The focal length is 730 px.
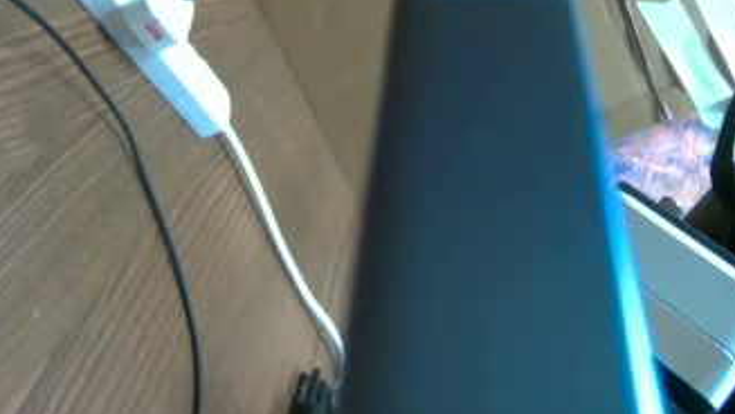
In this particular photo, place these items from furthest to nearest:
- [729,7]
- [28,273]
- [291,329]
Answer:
1. [729,7]
2. [291,329]
3. [28,273]

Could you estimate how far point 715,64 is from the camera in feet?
3.05

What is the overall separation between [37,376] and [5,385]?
22mm

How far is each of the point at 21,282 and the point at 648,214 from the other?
374 millimetres

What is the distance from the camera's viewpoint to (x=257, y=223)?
72.2 centimetres

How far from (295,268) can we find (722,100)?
0.62 m

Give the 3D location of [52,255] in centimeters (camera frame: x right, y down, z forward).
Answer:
(-18.4, 2.7, 45.1)

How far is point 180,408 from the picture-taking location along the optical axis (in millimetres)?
516

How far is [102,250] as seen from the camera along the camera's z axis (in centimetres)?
49.6

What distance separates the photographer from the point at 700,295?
134 mm

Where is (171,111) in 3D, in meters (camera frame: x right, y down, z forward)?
(-0.169, -0.084, 0.647)

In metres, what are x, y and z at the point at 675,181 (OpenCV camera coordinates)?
(0.438, -0.036, 1.006)

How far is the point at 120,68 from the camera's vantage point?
0.59m

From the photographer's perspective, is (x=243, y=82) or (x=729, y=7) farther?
(x=729, y=7)

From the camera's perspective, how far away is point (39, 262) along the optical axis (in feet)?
1.44

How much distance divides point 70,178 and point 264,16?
1.758 ft

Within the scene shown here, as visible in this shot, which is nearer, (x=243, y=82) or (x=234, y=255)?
(x=234, y=255)

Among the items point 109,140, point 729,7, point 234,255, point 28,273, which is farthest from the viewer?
point 729,7

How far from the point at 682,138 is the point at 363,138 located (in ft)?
1.46

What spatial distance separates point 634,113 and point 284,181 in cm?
49.0

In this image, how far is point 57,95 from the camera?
50.6 cm

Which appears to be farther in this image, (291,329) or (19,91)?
(291,329)

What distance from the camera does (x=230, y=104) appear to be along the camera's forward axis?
2.502ft
